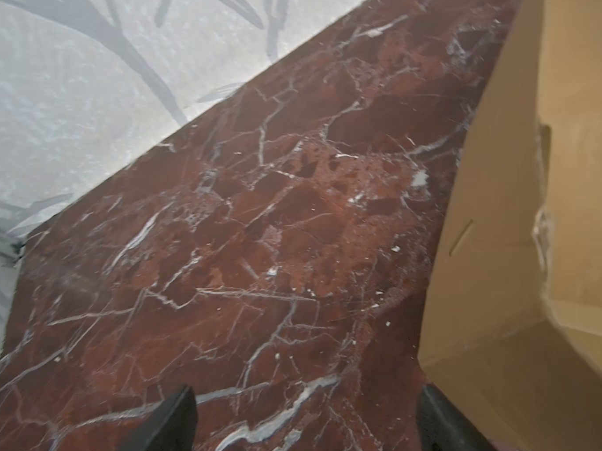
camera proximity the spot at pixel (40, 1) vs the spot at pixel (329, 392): the spot at pixel (329, 392)
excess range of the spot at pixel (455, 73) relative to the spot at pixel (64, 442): 2.8 in
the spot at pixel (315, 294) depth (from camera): 10.8 in
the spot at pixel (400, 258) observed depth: 10.4 in
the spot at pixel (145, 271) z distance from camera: 14.7 in
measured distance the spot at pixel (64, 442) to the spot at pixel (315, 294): 11.1 in
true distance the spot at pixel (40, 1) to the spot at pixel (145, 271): 14.4 in
